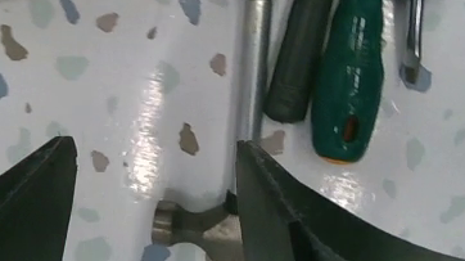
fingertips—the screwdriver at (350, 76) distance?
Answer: about 0.093 m
